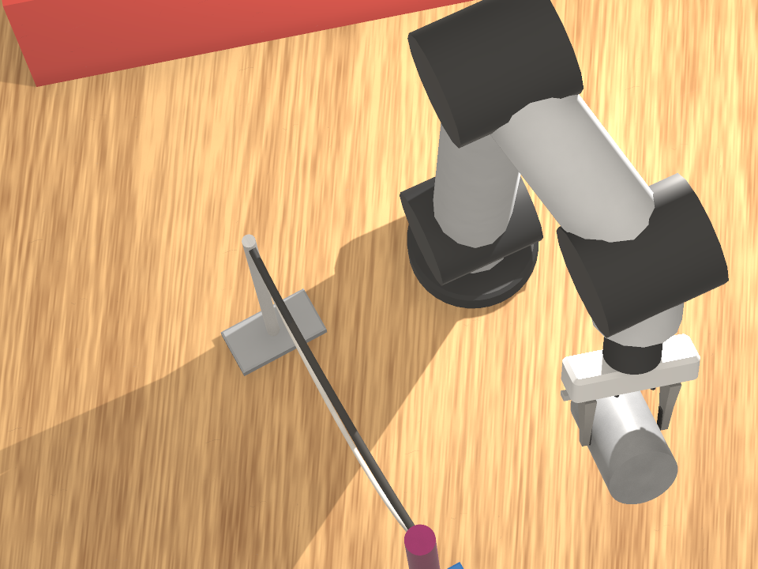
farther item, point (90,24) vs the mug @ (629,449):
point (90,24)
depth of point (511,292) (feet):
10.6
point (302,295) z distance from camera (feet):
10.7
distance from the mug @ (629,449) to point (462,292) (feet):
1.6
